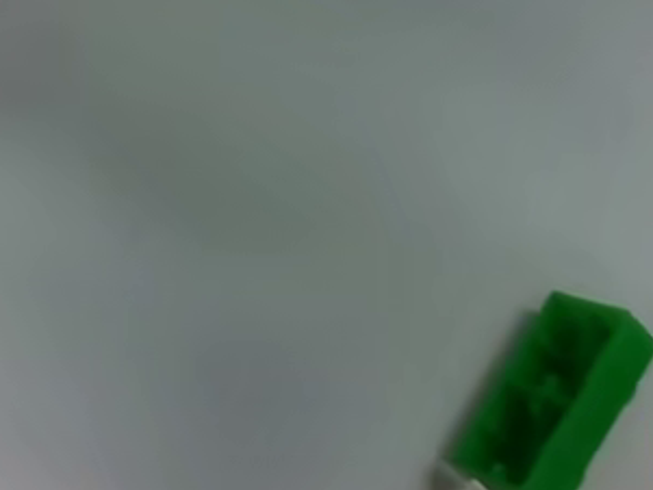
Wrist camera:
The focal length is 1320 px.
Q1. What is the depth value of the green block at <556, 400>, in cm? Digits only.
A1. 19.9

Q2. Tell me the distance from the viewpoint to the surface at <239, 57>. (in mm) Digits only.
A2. 213

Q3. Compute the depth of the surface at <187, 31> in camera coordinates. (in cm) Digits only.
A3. 21.2

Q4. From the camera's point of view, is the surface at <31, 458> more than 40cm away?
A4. No

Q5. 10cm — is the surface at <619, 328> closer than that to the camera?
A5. No

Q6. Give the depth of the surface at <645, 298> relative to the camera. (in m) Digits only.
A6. 0.213

